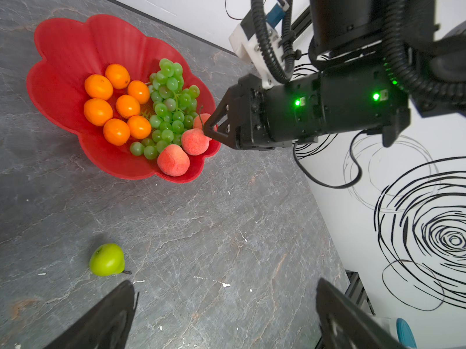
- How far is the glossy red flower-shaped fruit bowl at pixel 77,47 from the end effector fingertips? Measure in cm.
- 33.4 centimetres
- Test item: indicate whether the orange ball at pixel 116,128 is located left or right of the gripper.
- left
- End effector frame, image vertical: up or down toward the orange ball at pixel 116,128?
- up
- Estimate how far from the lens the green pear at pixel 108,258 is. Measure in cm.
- 20.5 centimetres
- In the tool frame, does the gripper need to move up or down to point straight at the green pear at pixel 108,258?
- down
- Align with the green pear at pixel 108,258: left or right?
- left
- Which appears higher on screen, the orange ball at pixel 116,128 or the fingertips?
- the orange ball at pixel 116,128
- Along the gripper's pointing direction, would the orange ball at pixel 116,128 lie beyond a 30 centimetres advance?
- no
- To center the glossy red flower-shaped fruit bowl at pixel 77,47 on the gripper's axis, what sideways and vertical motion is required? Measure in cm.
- left: 19.4 centimetres; up: 11.5 centimetres
